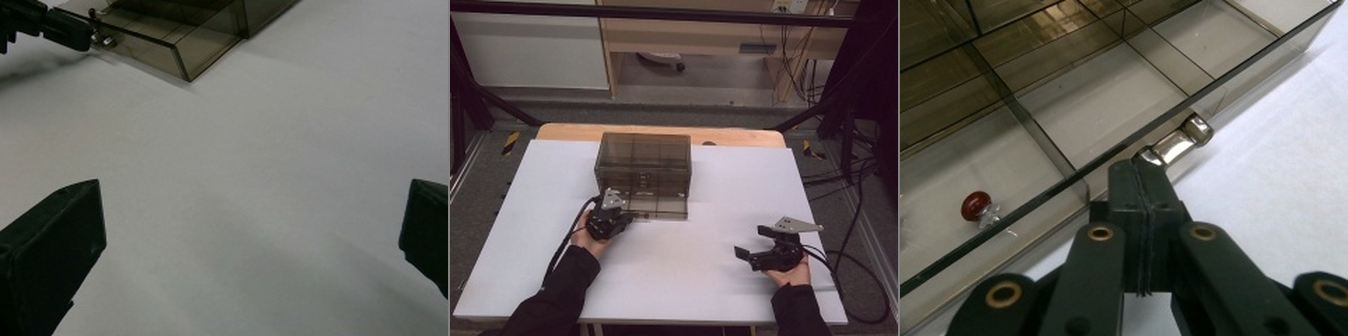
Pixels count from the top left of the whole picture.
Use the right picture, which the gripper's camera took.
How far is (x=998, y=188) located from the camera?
0.119 meters

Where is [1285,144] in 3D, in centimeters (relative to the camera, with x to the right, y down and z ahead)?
(7.2, -1.0, 14.1)

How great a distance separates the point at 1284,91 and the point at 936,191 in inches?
6.59

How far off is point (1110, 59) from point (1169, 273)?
121 mm

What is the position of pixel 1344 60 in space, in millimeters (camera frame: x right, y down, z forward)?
(119, -58, 174)

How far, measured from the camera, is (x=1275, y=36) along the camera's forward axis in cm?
18.0

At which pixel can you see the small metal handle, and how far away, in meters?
[1175,143], 0.111 meters

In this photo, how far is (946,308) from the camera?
0.087 m

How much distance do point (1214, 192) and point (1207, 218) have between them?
12 millimetres

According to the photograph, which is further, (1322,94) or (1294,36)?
(1322,94)

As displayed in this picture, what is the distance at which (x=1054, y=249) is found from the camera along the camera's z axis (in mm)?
108

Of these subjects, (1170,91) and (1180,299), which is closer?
(1180,299)

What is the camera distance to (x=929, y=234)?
0.351ft

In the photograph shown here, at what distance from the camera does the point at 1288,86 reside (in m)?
0.160

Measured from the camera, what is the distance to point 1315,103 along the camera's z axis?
156 mm

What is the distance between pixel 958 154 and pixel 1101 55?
8.7 centimetres

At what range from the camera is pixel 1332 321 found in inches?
1.87

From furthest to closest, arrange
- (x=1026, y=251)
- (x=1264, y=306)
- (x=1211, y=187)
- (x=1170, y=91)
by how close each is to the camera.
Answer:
(x=1170, y=91) > (x=1211, y=187) > (x=1026, y=251) > (x=1264, y=306)

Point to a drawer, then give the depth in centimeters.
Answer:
(1013, 174), 12.2 centimeters
